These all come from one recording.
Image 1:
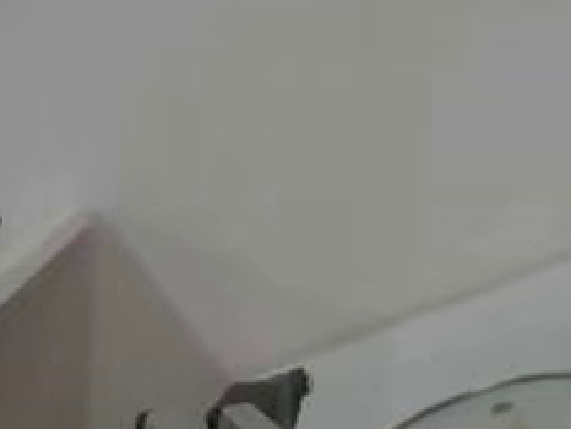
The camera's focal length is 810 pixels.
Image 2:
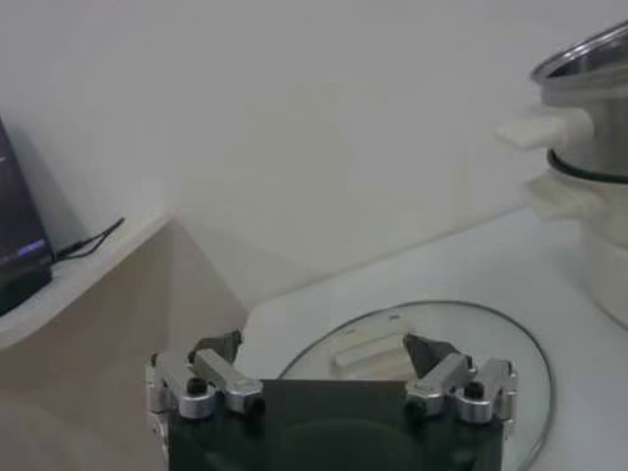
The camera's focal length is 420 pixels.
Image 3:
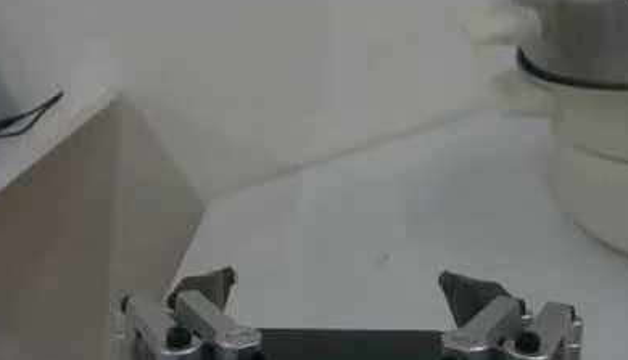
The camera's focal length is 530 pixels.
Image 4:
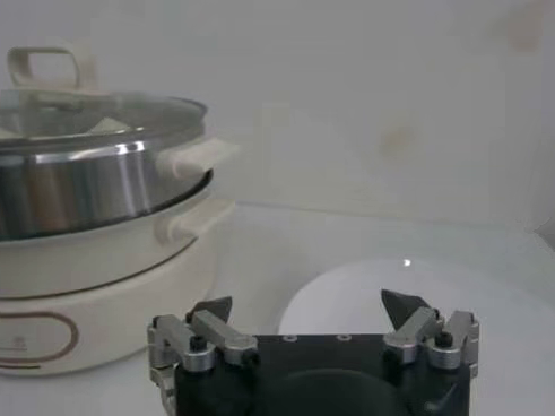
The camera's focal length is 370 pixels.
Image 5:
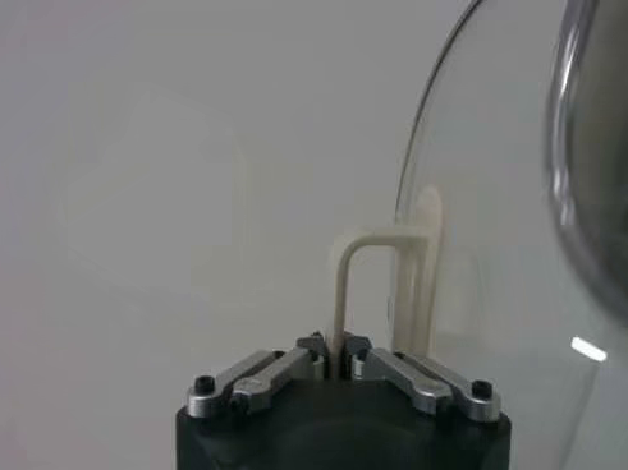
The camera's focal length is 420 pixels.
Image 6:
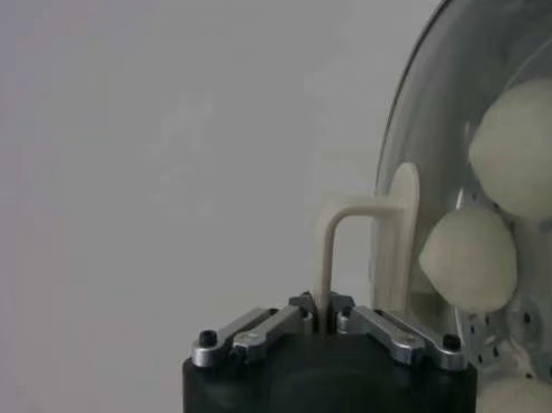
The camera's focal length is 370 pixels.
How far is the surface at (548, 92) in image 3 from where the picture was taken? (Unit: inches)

The surface at (548, 92) in image 3 sits 14.7 in from the camera.

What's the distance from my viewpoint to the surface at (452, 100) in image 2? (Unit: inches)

Relative to the camera, the surface at (452, 100) in image 2 sits at a depth of 23.2 in.

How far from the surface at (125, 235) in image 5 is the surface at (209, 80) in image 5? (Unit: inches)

The surface at (125, 235) in image 5 lies at a distance from the surface at (209, 80) in image 5 of about 8.1 in.

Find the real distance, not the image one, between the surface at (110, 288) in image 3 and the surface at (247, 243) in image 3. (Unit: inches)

The straight-line distance between the surface at (110, 288) in image 3 and the surface at (247, 243) in image 3 is 14.8 in.

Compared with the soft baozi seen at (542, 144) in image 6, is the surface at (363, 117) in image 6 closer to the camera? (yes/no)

No

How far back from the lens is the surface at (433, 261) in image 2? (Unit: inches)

The surface at (433, 261) in image 2 lies at roughly 23.4 in from the camera.

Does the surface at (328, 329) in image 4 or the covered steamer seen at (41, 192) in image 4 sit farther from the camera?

Out of the surface at (328, 329) in image 4 and the covered steamer seen at (41, 192) in image 4, the one further from the camera is the surface at (328, 329) in image 4.

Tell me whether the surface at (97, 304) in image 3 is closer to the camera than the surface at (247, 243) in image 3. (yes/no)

No

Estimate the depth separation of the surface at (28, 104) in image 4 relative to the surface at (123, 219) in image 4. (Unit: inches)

Compared with the surface at (123, 219) in image 4, the surface at (28, 104) in image 4 is farther from the lens by 3.0 in.

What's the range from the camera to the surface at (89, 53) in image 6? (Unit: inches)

Measured from the camera, the surface at (89, 53) in image 6 is 17.1 in away.

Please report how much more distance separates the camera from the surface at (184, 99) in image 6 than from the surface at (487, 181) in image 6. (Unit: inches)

Along the optical axis, the surface at (184, 99) in image 6 lies beyond the surface at (487, 181) in image 6 by 9.7 in.

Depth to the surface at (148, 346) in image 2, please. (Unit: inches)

The surface at (148, 346) in image 2 is at a depth of 30.2 in.

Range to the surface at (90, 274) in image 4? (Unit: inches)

The distance from the camera to the surface at (90, 274) in image 4 is 12.4 in.

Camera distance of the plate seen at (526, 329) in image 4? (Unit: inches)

By my estimate, the plate seen at (526, 329) in image 4 is 15.6 in from the camera.

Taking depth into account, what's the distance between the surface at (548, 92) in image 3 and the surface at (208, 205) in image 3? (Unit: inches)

Straight-line distance, the surface at (548, 92) in image 3 to the surface at (208, 205) in image 3: 20.4 in.

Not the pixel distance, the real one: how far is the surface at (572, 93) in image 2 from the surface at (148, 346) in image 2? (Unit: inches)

A straight line from the surface at (572, 93) in image 2 to the surface at (148, 346) in image 2 would be 29.3 in long.

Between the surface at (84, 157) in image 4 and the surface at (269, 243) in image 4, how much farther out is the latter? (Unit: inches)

The range offset of the surface at (269, 243) in image 4 beyond the surface at (84, 157) in image 4 is 12.1 in.

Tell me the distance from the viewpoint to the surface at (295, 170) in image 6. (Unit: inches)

The surface at (295, 170) in image 6 lies at roughly 18.0 in from the camera.

